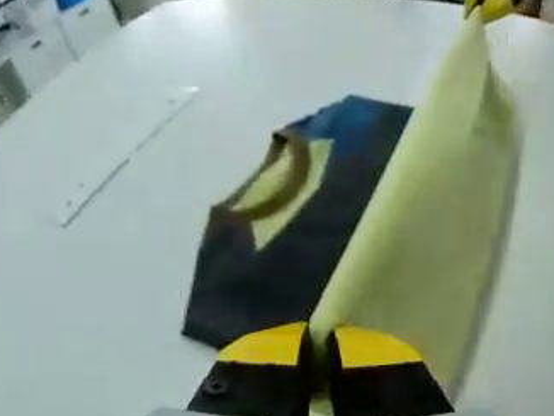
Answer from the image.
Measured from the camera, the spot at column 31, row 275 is 14.8 inches away.
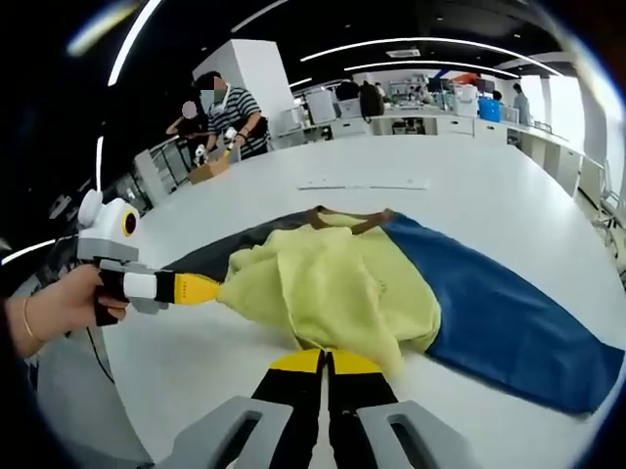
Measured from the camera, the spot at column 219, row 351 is 7.6 inches away.
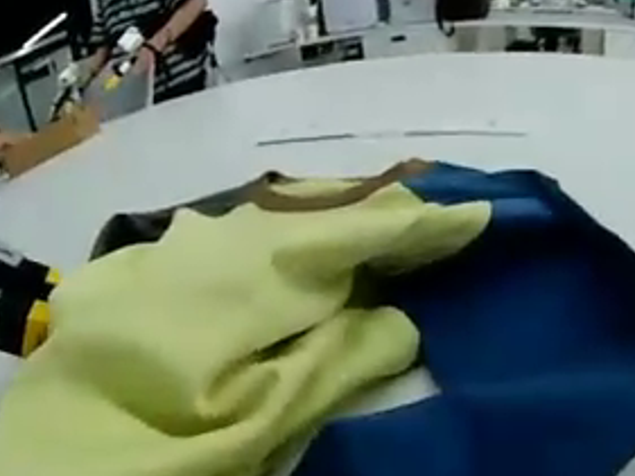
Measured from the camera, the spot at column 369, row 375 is 6.3 inches away.
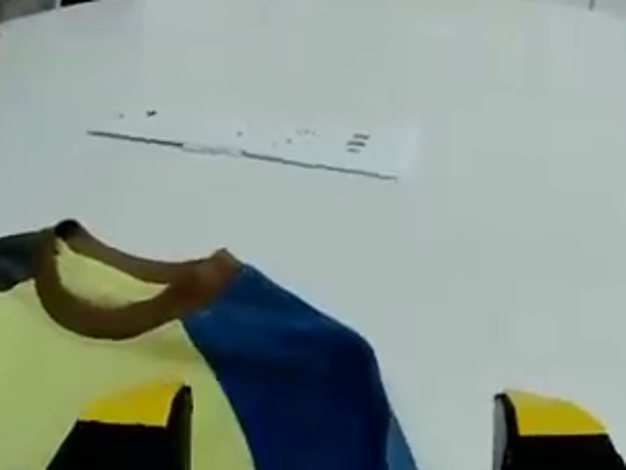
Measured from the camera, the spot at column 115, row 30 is 26.3 inches away.
